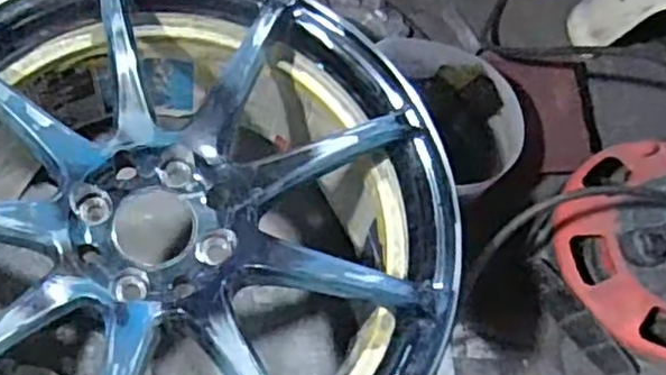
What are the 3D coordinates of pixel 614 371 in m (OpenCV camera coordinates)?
(0.241, 0.161, 0.680)

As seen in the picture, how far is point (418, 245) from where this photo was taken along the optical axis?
546mm

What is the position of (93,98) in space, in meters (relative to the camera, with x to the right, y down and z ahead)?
(-0.229, -0.085, 0.668)

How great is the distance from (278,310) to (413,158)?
0.721 feet

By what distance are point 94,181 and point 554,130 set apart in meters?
0.455

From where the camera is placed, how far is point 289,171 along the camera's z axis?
53.0 cm

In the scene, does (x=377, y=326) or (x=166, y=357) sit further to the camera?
(x=166, y=357)

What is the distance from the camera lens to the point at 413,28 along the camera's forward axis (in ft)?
2.649

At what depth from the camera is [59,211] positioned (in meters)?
0.505

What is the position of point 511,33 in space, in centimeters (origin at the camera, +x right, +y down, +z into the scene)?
(18.9, -16.8, 83.8)

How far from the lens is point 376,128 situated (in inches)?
21.64

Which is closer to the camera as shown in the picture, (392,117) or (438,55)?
(392,117)

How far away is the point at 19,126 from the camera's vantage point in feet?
1.669

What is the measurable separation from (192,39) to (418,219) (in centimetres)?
24.7

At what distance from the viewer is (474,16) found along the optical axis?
81.6 centimetres

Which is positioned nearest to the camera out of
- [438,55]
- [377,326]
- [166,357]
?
[377,326]

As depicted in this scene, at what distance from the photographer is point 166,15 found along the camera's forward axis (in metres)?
0.603

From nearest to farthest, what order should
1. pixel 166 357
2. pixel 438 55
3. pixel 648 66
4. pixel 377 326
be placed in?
pixel 377 326
pixel 166 357
pixel 438 55
pixel 648 66

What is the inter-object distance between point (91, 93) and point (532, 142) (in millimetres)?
437

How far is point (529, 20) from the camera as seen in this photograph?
0.840 meters

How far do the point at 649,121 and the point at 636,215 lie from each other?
0.195 metres

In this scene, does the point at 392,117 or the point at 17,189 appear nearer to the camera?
the point at 392,117

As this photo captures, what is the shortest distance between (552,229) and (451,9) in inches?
10.74
